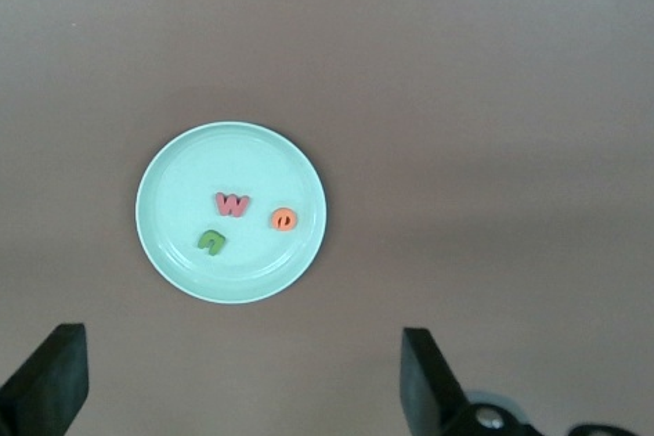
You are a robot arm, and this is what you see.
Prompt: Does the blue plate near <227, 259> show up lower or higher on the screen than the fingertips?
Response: higher

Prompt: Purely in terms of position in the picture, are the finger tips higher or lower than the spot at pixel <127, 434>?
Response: higher

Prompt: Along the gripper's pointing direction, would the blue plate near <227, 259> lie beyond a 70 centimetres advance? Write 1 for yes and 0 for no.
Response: 0

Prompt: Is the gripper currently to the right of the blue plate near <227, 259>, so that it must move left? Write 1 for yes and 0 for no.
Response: 1

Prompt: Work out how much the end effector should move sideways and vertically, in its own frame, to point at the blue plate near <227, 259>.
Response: left by 4.8 centimetres / down by 11.5 centimetres

